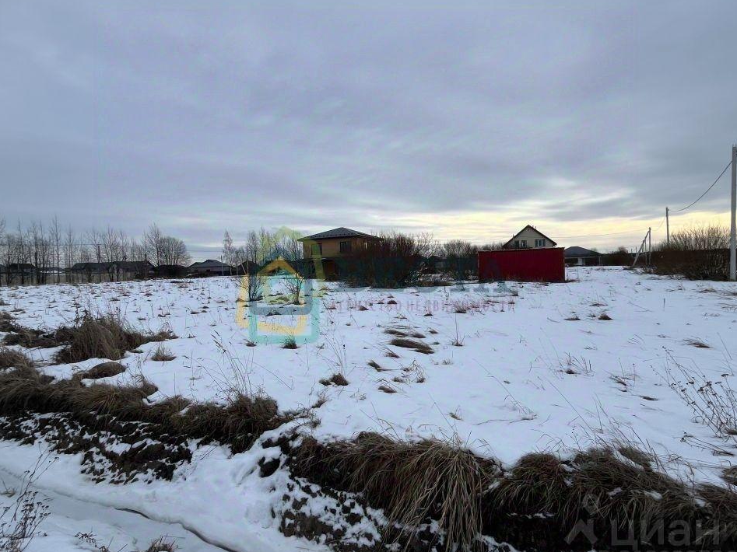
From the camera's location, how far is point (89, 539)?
272cm

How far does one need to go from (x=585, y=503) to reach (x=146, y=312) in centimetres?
1096

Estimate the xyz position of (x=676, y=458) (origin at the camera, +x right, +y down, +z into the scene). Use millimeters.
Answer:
(2335, 1388, 2735)

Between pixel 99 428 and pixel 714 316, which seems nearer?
pixel 99 428

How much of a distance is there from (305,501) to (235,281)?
68.2 ft

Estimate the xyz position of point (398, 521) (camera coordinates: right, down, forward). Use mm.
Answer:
(229, 1862, 2709)

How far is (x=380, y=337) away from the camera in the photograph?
23.7ft

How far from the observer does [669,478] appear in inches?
98.0

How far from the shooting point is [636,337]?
6.89m

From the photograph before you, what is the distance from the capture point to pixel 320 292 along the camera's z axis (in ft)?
50.0

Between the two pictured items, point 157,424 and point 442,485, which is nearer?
point 442,485

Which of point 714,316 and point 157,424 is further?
point 714,316

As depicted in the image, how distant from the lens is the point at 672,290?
13.7 meters

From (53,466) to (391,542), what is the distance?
12.3ft

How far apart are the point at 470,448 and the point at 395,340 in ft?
12.5

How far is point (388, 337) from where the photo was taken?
720 centimetres

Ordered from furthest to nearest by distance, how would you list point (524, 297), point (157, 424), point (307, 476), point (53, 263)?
point (53, 263)
point (524, 297)
point (157, 424)
point (307, 476)

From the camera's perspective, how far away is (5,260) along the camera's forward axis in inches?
1632

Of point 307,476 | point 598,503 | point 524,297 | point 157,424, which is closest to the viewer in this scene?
point 598,503

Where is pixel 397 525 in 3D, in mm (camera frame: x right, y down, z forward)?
(214, 1866, 2672)

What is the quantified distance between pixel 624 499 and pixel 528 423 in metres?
1.12

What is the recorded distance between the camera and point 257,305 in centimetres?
1052

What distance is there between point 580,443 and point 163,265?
6146 centimetres
